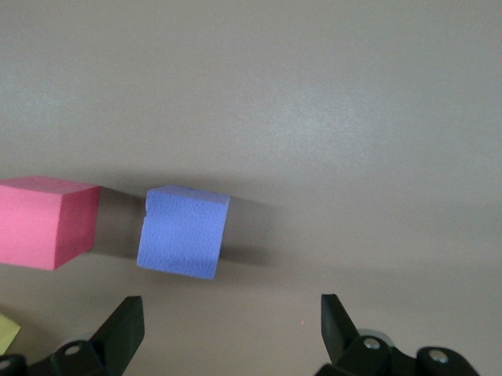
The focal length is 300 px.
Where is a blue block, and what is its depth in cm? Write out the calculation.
Position in the image: (182, 233)
Endpoints: (144, 224), (221, 238)
Size in pixels = √((221 − 144)² + (238 − 224)²) = 78 px
Actual size ≈ 5.9 cm
Depth = focal length × actual size / size in pixels = 300 × 5.9 / 78 = 22.7 cm
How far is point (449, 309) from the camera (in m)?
0.292
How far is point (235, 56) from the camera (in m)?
0.264
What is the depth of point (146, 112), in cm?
26.9
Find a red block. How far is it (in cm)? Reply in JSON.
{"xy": [48, 213], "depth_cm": 21.9}
